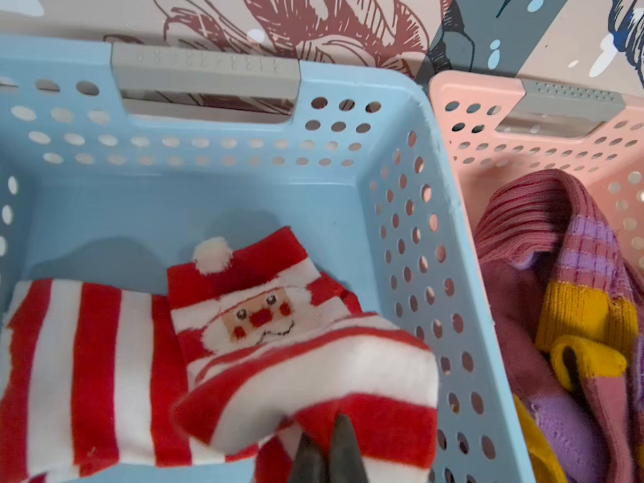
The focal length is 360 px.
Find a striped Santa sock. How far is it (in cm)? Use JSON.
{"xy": [371, 380], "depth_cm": 9.5}
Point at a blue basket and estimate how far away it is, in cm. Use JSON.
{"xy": [16, 180], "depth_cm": 17.9}
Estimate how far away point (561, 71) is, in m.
0.303
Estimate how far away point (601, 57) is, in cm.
29.6
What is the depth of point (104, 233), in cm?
19.8
